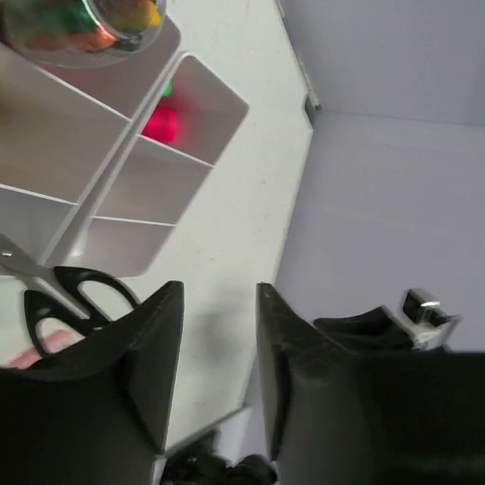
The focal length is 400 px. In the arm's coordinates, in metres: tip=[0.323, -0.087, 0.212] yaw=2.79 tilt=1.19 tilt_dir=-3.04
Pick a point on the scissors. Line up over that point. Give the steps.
Scissors: at (66, 280)
Spot straight below the gripper: left of the image
Offset right in the image ~ 0.023 m
Offset up in the image ~ -0.036 m
Image right, in the arm's axes = (cos(yaw), sin(yaw)) = (cos(2.79), sin(2.79)) = (-0.939, 0.344)
Image up, in the arm's axes = (-sin(yaw), cos(yaw)) = (-0.344, -0.939)
Move = offset right * image right + offset up * image up = 0.023 * (-0.939, 0.344) + (-0.036) * (-0.344, -0.939) = (-0.009, 0.042) m
Target = tip + move = (0.323, -0.087) + (-0.009, 0.042) = (0.314, -0.045) m
Distance to move = sqrt((-0.009)**2 + 0.042**2) = 0.043 m
Already lined up (within 0.02 m)? 0.043 >= 0.02, so no
